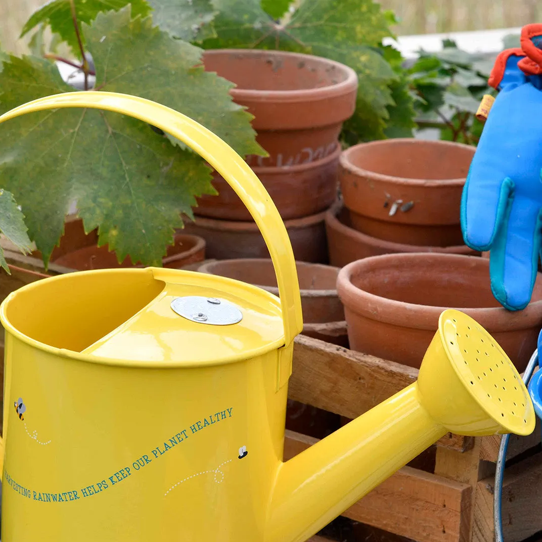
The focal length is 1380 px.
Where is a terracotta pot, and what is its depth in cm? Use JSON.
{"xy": [368, 244], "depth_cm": 90.1}
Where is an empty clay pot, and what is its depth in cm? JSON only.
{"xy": [289, 100], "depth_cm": 89.1}
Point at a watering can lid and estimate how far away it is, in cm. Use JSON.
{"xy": [150, 321], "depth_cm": 68.5}
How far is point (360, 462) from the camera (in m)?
0.669
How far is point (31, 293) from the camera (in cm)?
71.2
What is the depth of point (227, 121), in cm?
82.6
